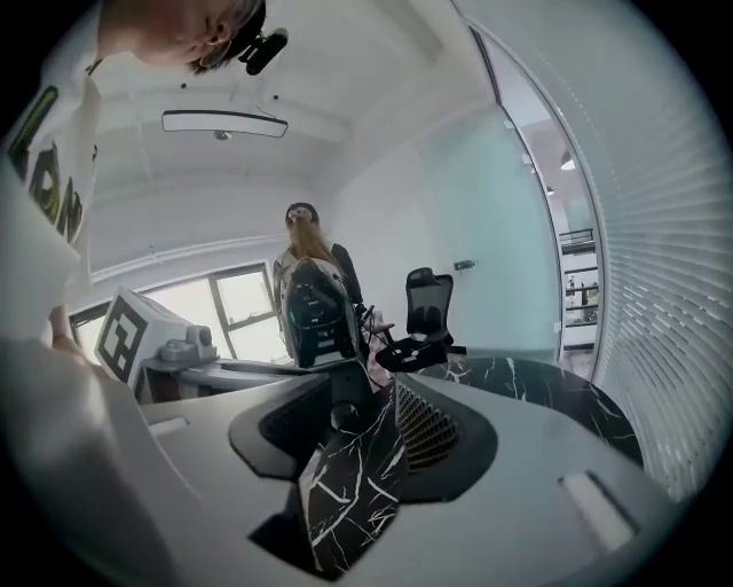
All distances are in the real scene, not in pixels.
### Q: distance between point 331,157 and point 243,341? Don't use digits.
three hundred thirty-eight centimetres

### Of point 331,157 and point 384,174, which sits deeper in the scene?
point 331,157

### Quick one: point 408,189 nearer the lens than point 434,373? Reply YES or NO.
NO

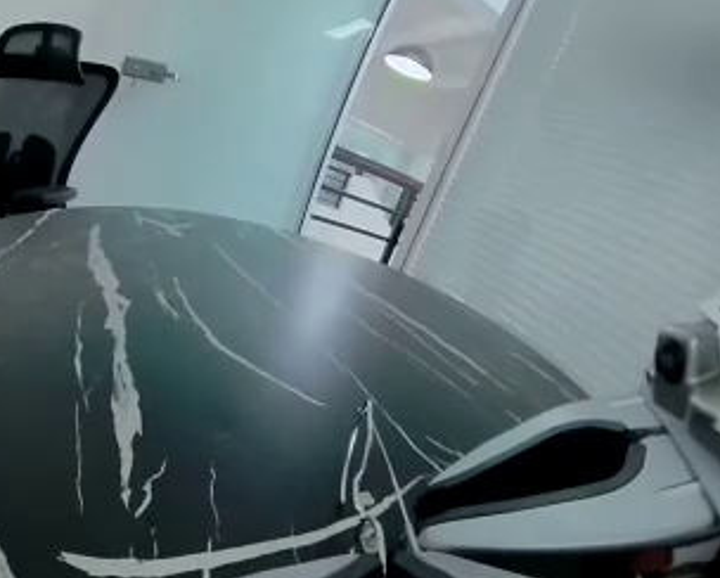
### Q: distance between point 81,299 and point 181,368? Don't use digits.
eleven centimetres

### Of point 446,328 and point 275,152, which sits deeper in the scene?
point 275,152

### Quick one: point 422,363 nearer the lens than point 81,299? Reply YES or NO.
NO

